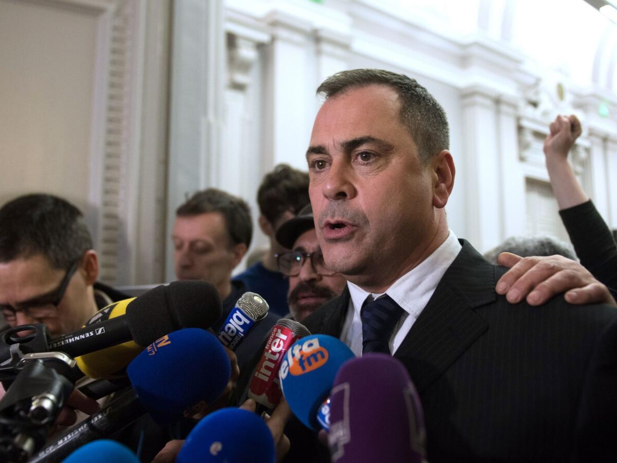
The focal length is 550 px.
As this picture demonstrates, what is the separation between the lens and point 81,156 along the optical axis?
2.69 metres

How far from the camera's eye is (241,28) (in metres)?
5.01

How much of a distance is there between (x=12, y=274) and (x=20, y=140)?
107cm

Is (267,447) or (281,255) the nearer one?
(267,447)

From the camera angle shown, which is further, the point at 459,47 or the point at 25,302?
the point at 459,47

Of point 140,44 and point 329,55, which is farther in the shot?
point 329,55

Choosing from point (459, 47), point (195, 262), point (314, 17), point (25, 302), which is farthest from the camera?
point (459, 47)

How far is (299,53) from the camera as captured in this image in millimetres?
5477

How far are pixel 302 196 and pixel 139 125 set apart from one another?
958mm

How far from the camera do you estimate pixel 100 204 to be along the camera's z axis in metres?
2.70

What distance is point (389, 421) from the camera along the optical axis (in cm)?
65

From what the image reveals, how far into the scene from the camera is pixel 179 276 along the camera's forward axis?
2.40 m

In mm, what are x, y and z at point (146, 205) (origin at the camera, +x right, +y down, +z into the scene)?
(-815, -132, 2781)

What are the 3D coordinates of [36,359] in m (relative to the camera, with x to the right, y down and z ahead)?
(-0.42, 0.20, 0.86)

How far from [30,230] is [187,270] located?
2.27 feet

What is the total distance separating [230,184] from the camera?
4730 mm

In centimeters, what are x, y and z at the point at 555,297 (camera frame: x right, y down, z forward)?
(45, 12, 102)

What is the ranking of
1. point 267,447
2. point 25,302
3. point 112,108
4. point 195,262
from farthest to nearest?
1. point 112,108
2. point 195,262
3. point 25,302
4. point 267,447

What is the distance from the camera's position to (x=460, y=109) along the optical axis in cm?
779

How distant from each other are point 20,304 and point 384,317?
3.98 feet

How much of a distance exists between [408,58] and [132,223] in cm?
526

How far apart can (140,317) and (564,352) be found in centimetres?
74

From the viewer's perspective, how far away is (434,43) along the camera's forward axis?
292 inches
